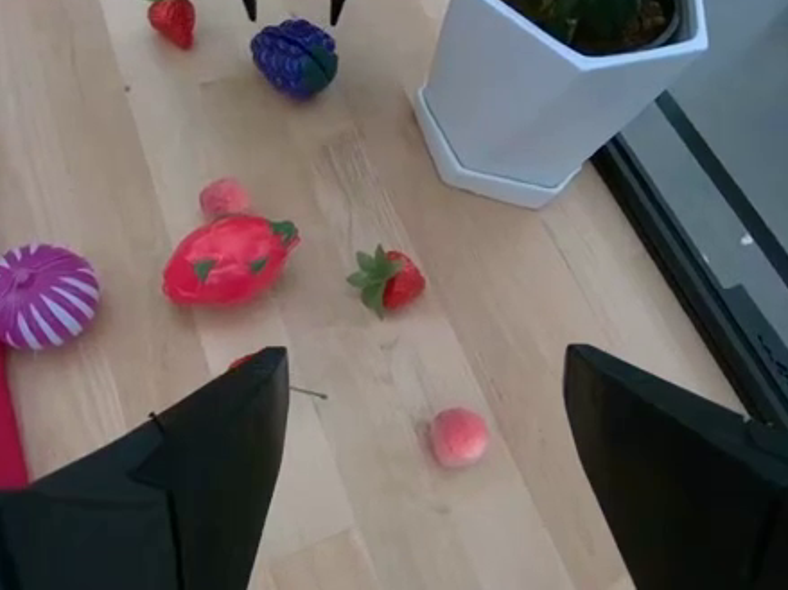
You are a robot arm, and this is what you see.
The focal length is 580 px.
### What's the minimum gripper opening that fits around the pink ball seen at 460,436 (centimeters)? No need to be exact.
About 3 cm

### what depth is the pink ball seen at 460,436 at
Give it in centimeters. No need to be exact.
About 30 cm

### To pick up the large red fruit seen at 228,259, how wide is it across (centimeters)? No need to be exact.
About 6 cm

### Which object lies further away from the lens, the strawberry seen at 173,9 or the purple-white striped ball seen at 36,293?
The strawberry

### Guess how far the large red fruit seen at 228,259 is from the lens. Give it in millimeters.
About 300 mm

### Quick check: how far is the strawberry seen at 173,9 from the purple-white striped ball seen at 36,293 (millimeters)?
About 219 mm

